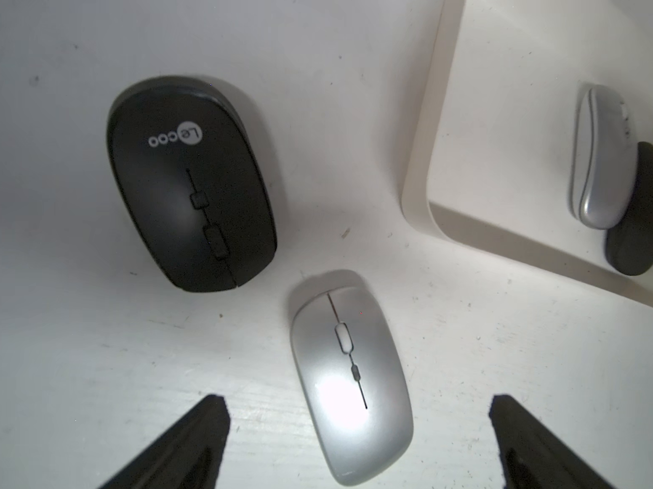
Which sideways move, left or right, gets the gripper away from the silver mouse near (605, 162)? Answer: left
Across the image, toward the silver mouse near (605, 162), which way does the grey mouse near (344, 351) need to go? Left or right? Answer: right
To place the grey mouse near (344, 351) at the silver mouse near (605, 162), would a person move it down or up in the picture? Answer: up
